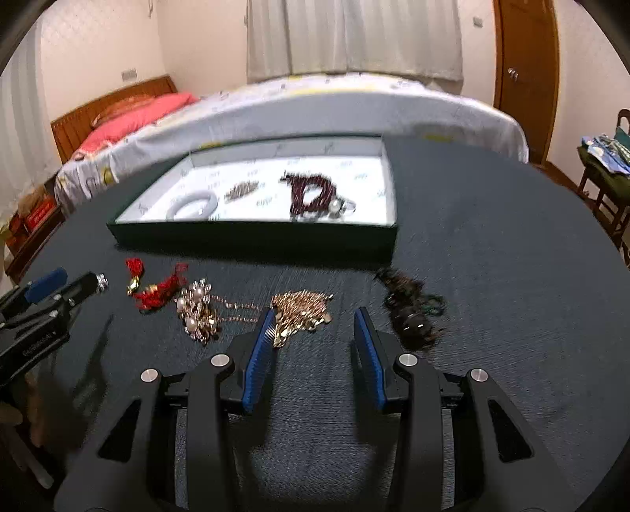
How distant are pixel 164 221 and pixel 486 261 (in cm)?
28.2

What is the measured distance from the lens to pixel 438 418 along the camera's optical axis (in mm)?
49

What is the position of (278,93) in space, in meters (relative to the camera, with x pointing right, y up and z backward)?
(-0.112, 0.493, -0.625)

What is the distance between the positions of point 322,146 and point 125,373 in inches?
13.60

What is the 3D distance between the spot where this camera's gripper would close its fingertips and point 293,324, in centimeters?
2.2

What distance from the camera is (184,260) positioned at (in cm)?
20.2

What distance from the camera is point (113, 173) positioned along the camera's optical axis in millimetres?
645

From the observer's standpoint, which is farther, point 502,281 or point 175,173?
point 175,173

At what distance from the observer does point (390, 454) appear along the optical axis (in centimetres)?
8.3

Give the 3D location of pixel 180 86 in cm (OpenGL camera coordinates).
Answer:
(-125.6, 156.7, -160.4)

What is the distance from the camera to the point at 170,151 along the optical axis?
1.919 feet

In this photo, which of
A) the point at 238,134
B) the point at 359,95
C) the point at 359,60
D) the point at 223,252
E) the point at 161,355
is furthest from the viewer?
the point at 359,60

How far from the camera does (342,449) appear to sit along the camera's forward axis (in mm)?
89

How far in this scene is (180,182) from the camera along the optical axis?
34.0cm

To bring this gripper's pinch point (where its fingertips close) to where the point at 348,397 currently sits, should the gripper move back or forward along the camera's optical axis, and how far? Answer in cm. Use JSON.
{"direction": "back", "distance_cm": 2.0}

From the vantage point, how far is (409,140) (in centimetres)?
41.3

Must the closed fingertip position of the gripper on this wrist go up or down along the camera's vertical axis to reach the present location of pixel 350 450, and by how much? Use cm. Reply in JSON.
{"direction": "down", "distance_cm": 5.9}

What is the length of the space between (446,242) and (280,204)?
0.17m

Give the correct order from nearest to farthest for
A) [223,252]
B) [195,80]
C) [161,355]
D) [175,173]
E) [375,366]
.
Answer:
[375,366]
[161,355]
[223,252]
[175,173]
[195,80]

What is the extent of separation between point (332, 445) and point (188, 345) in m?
0.11

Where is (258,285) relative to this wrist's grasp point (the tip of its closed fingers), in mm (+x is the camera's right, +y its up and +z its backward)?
(-42, 13, -43)

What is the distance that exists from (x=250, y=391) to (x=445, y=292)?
140 millimetres

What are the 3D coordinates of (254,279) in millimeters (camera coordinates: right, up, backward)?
(-46, -19, -177)

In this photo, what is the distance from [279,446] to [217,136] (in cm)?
65.6

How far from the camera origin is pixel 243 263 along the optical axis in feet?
0.63

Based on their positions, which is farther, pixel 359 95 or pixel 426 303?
pixel 359 95
